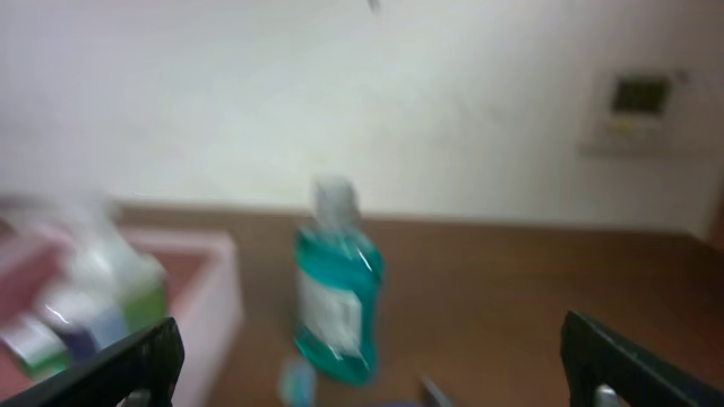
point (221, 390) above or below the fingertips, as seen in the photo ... below
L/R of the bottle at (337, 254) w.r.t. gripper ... left
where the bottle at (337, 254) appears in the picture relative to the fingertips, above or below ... above
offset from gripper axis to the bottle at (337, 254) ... left 0.6 in / down 2.9 in
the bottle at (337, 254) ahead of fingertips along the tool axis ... 6.1 in
